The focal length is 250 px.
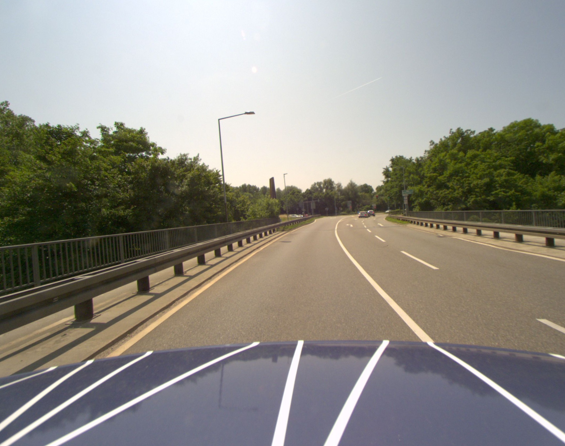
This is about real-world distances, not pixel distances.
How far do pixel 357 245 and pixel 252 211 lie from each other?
1911 cm

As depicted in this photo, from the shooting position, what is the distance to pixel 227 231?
1751 centimetres

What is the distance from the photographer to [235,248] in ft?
39.6

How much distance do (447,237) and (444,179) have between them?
2445 centimetres

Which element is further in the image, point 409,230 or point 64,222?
point 409,230

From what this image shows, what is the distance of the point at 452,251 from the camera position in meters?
8.51

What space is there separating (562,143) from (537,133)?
5.91 m

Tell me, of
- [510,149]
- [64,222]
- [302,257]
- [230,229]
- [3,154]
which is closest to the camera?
[302,257]

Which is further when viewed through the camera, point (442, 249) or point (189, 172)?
point (189, 172)

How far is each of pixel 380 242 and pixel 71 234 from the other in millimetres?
15420

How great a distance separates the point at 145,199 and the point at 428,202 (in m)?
33.8

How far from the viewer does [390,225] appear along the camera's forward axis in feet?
73.4

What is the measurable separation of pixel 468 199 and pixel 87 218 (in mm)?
35265

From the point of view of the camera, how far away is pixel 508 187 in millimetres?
27447

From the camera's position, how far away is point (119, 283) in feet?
13.7

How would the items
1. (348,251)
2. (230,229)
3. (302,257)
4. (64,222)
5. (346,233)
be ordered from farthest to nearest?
(230,229) > (346,233) > (64,222) > (348,251) > (302,257)

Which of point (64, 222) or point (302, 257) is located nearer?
point (302, 257)

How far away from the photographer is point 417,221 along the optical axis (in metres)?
24.1

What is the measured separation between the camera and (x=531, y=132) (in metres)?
44.4

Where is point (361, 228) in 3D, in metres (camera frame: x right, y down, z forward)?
(6.39, 0.45, 19.79)

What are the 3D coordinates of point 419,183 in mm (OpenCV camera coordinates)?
(19597, -5565, 34343)

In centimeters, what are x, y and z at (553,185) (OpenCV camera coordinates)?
(3419, -470, 2904)

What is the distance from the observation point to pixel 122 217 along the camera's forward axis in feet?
46.4
